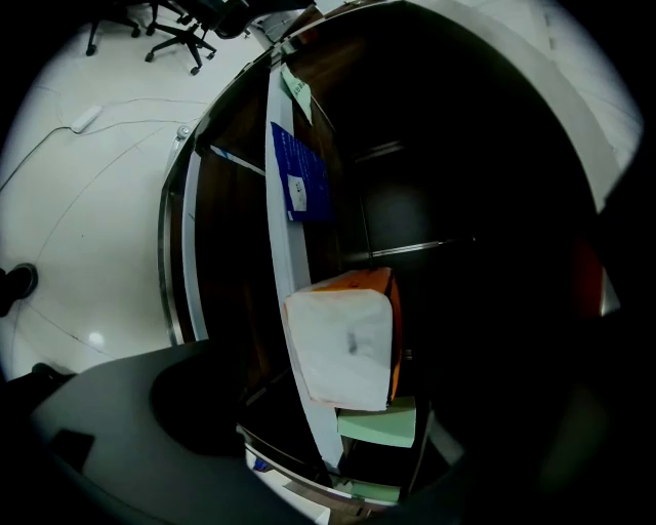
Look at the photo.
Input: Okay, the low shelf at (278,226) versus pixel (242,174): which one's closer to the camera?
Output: The closer one is the low shelf at (278,226).
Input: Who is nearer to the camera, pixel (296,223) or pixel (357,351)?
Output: Pixel (357,351) is closest.
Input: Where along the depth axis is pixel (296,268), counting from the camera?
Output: 13.6 centimetres from the camera.
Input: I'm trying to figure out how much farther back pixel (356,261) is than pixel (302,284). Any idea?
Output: That's about 18.3 centimetres.
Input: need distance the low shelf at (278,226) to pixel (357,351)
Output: My estimate is 11.9 centimetres.
